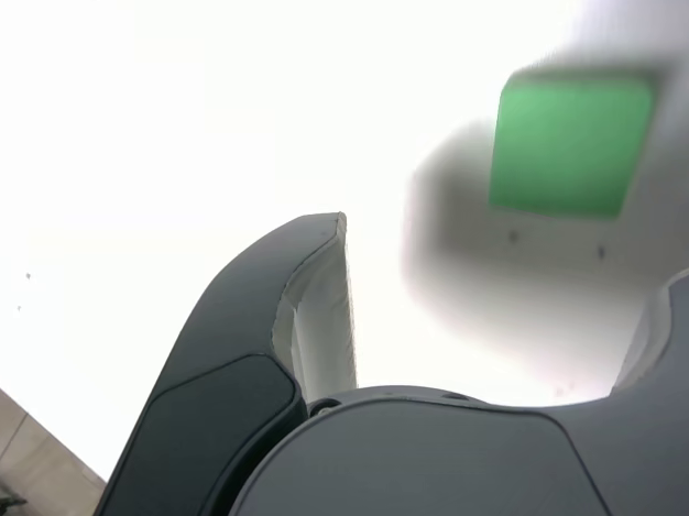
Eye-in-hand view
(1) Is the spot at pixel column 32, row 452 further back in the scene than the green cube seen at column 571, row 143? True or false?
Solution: True
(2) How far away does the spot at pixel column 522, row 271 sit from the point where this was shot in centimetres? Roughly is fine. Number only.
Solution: 20
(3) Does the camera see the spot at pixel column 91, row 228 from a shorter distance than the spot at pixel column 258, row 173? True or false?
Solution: False
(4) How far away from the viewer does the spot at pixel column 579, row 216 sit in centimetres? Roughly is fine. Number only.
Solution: 17
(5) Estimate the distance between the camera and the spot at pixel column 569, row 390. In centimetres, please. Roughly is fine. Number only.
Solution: 22
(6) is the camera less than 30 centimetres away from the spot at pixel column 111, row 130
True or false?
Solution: True
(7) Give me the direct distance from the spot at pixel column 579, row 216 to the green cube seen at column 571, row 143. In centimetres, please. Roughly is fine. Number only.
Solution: 3
